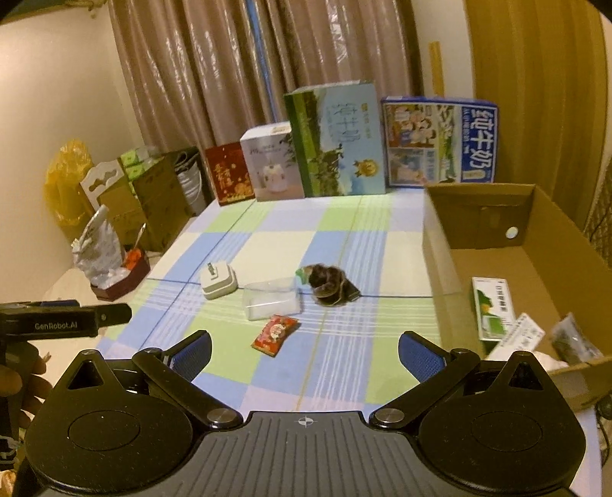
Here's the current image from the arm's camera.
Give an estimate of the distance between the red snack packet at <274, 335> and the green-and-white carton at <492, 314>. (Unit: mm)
approx. 299 mm
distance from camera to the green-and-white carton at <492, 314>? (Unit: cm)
approx. 31 cm
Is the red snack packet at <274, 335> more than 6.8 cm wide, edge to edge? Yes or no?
no
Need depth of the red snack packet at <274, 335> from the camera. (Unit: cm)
approx. 39 cm
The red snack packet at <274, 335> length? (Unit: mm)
approx. 64 mm
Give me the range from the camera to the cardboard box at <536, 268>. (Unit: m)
approx. 0.38 m
